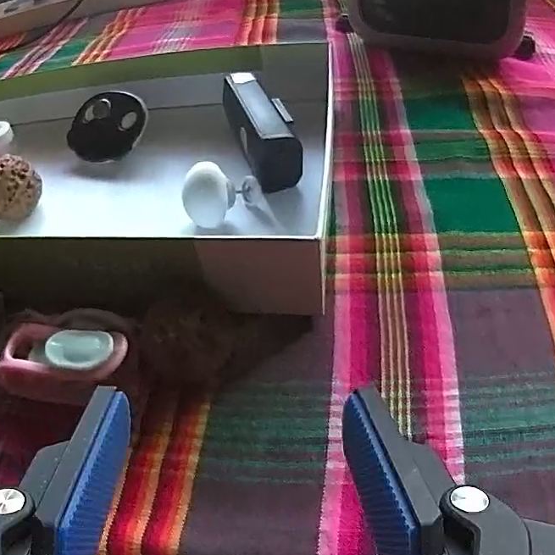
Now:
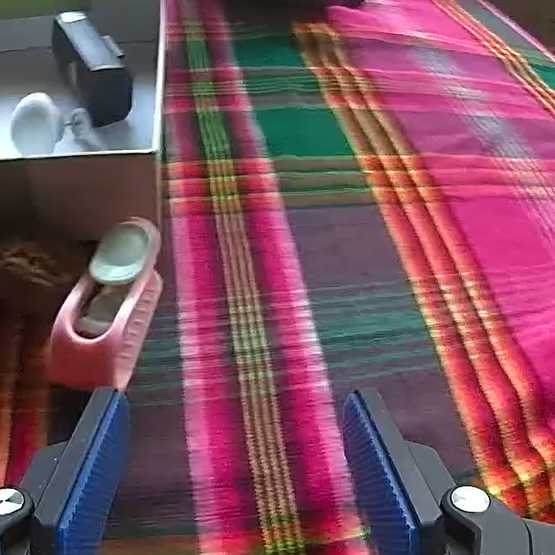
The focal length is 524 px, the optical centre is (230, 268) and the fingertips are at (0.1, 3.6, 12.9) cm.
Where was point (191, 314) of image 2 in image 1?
[344, 396]
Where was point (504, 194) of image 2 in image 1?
out of view
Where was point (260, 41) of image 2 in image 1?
[431, 100]
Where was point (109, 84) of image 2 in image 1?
[279, 151]
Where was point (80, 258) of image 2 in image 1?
[241, 330]
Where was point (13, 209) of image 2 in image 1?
[181, 278]
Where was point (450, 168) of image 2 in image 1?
out of view
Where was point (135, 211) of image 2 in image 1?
[300, 295]
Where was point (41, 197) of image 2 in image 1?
[208, 272]
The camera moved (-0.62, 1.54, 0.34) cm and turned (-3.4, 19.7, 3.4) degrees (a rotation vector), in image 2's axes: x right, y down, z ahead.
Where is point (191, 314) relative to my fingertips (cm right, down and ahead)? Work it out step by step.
In image 1: (344, 396)
Lens distortion: too large to triangulate
Estimated depth ≈ 15.3 cm
Right of the camera = (x − centre x) × depth ÷ focal length = (191 − 230) × 15.3 ÷ 524 = -1.1 cm
Down from the camera = (y − centre y) × depth ÷ focal length = (314 − 268) × 15.3 ÷ 524 = 1.3 cm
From the fingertips = (right, down, depth) − fingertips = (-1.1, 1.3, 15.3) − (0.1, 3.6, 12.9) = (-1.2, -2.3, 2.4) cm
Would closing now pinch that exact spot? no
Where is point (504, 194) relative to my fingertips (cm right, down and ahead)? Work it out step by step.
In image 1: out of view, so can't triangulate
Estimated depth ≈ 20.0 cm
Right of the camera ≈ 11.7 cm
Down from the camera ≈ -3.2 cm
From the fingertips = (right, down, depth) − fingertips = (11.7, -3.2, 20.0) − (0.1, 3.6, 12.9) = (11.6, -6.8, 7.1) cm
Would closing now pinch that exact spot? no
